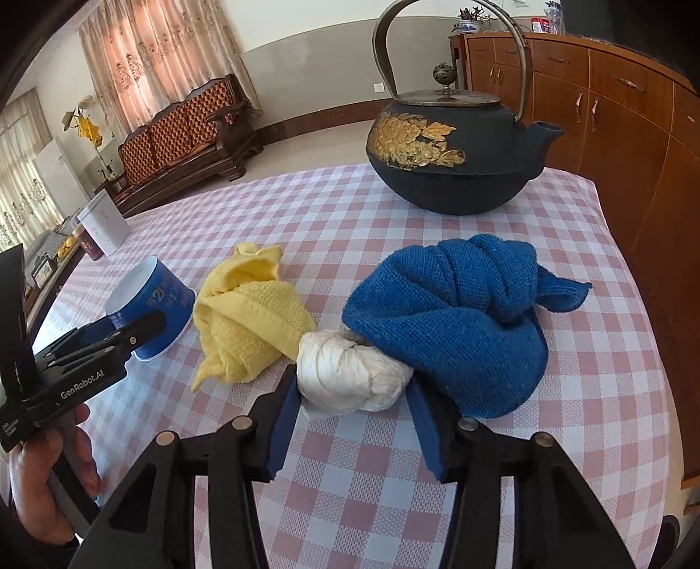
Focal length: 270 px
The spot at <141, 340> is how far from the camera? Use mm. Roughly 144 millimeters.
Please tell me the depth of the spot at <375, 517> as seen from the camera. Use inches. Approximately 3.6 inches.
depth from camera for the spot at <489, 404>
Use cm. Somewhere near 10.0 centimeters.
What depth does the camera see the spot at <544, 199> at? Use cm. About 19.8 centimeters from the camera.
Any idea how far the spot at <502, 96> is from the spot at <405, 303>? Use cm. It's about 165.4 centimeters.
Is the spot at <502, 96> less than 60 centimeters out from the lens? No.
